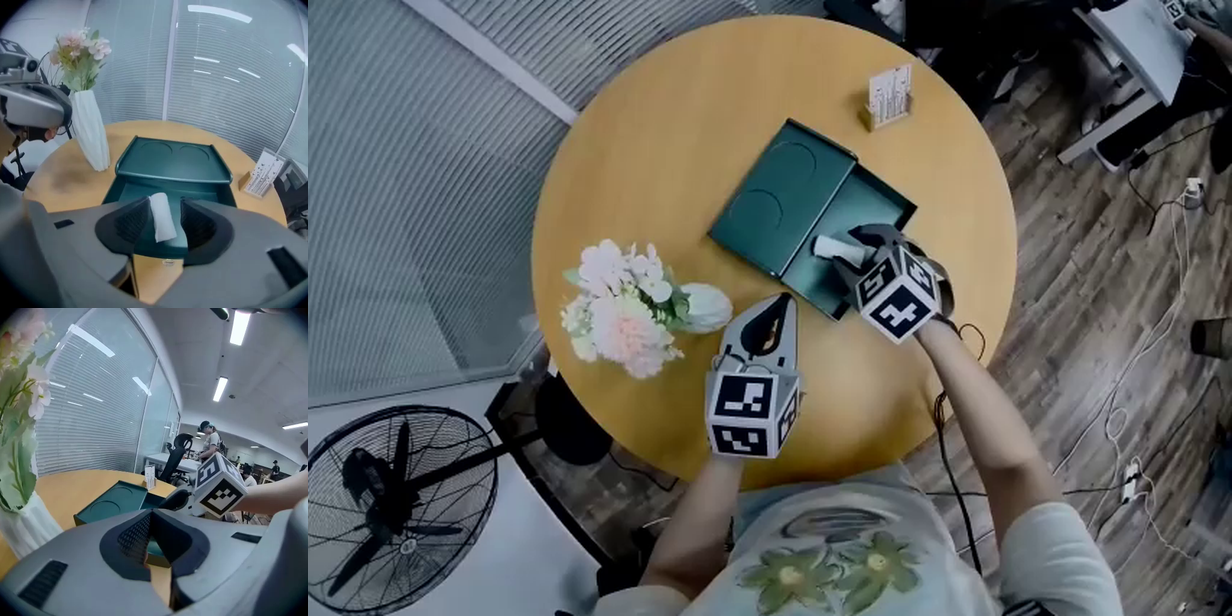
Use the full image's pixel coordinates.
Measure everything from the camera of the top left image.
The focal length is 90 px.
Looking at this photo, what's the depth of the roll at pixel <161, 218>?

It's about 0.14m away.

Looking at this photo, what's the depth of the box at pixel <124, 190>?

It's about 0.22m away.

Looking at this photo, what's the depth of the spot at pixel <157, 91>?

It's about 0.63m away.

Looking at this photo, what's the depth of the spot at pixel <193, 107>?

It's about 0.59m away.

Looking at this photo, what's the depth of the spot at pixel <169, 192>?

It's about 0.21m away.

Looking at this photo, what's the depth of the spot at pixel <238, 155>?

It's about 0.36m away.

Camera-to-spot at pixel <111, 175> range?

Depth: 0.26m.

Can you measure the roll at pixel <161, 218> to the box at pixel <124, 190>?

My estimate is 0.12m.

